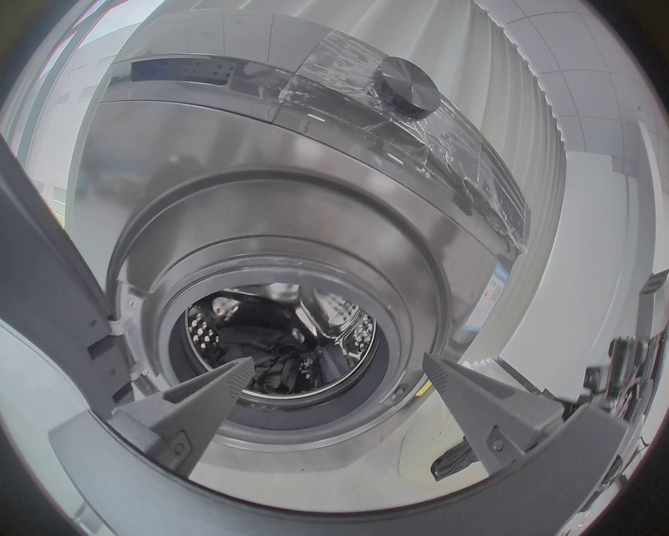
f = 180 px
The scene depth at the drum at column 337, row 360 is 46 cm.
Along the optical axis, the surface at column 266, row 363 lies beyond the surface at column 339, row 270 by 21 cm.
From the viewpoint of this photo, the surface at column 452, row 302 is 20 cm away.
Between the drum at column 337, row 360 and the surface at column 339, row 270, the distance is 39 cm.
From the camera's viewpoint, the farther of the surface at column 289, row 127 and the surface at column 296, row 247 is the surface at column 296, row 247.
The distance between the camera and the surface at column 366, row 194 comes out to 14 cm.
